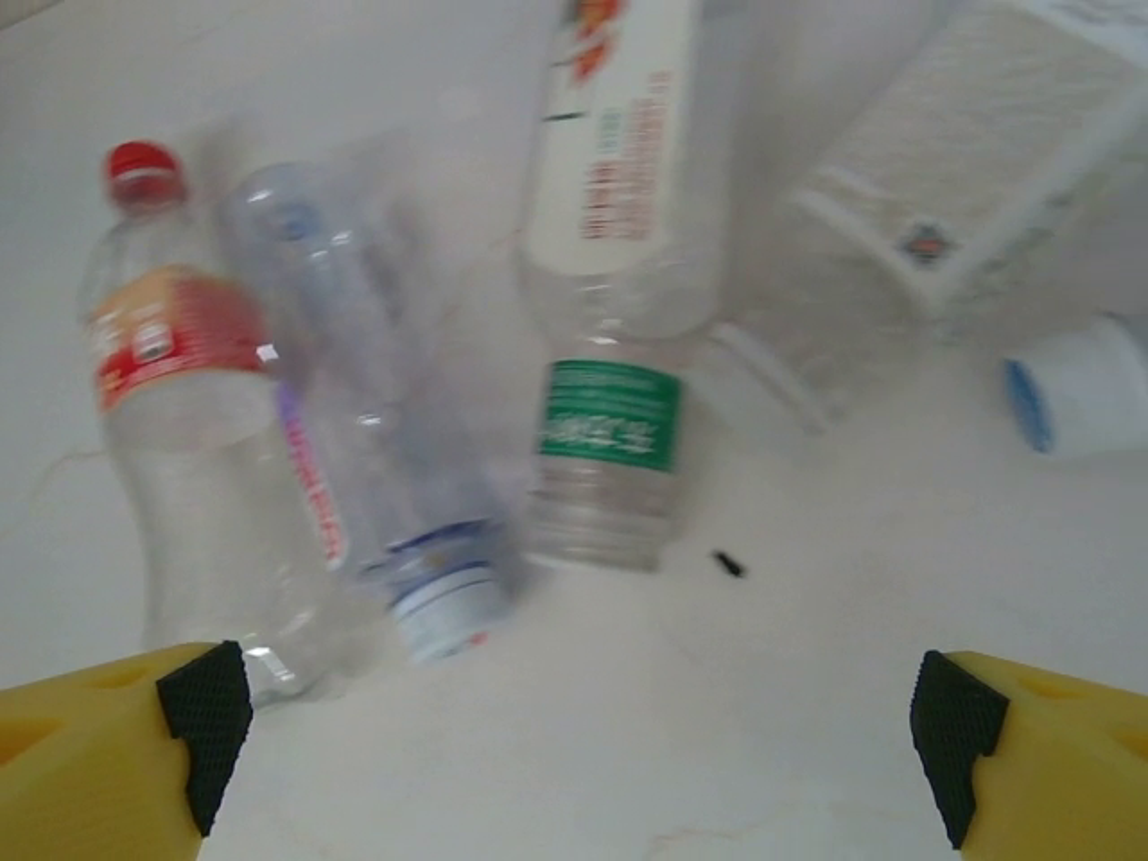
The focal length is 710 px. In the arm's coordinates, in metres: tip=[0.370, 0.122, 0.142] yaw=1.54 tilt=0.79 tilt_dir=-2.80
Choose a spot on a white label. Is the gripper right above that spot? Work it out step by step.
White label: pixel (623, 52)
Going straight down, the gripper lands at: (725, 644)
Gap right in the image ≈ -0.009 m
Gap up in the image ≈ 0.156 m
Image right, in the arm's axes = (cos(yaw), sin(yaw)) = (cos(1.54), sin(1.54)) = (0.031, 1.000)
Image up, in the arm's axes = (-sin(yaw), cos(yaw)) = (-1.000, 0.031)
Move = gap right · image right + gap up · image up = -0.009 · (0.031, 1.000) + 0.156 · (-1.000, 0.031) = (-0.156, -0.004) m
Goal = tip + move = (0.370, 0.122) + (-0.156, -0.004) = (0.214, 0.118) m
Distance to move = √((-0.156)² + (-0.004)²) = 0.156 m
Lined up (within 0.02 m)? 0.156 ≥ 0.02, so no
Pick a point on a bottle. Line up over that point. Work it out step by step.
Bottle: pixel (185, 390)
Going straight down, the gripper lands at: (725, 644)
Gap right in the image ≈ -0.172 m
Gap up in the image ≈ 0.083 m
Image right, in the arm's axes = (cos(yaw), sin(yaw)) = (cos(1.54), sin(1.54)) = (0.031, 1.000)
Image up, in the arm's axes = (-sin(yaw), cos(yaw)) = (-1.000, 0.031)
Move = gap right · image right + gap up · image up = -0.172 · (0.031, 1.000) + 0.083 · (-1.000, 0.031) = (-0.088, -0.169) m
Goal = tip + move = (0.370, 0.122) + (-0.088, -0.169) = (0.282, -0.047) m
Distance to move = √((-0.088)² + (-0.169)²) = 0.191 m
Lined up before moving (within 0.02 m)? 0.191 ≥ 0.02, so no
